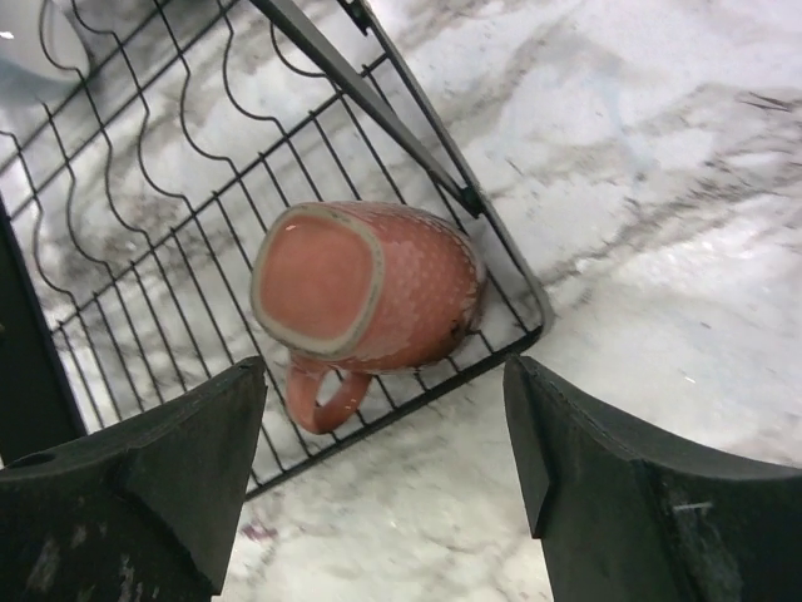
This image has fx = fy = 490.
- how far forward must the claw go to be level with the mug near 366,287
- 24 mm
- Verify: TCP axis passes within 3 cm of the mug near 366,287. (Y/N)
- Y
